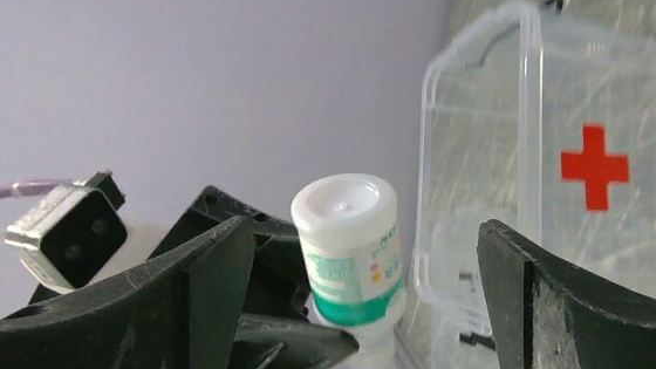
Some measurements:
Q: If I rotate the picture 90 degrees clockwise, is the gripper above or below the red cross @ (594, 168)?
A: above
Q: If a zoomed-in crop is centered on the red cross @ (594, 168) and I want it on the white bottle @ (342, 213) instead, which way do I slide the crop, left or right?
A: left
Q: At a constant speed, which of the red cross @ (594, 168) or the white bottle @ (342, 213) would the camera reach sooner if heading straight for it?
A: the white bottle
Q: Which wording, farther from or closer to, turns 'the white bottle @ (342, 213) is ___ the lens than the red cross @ (594, 168)' into a correct statement?
A: closer to
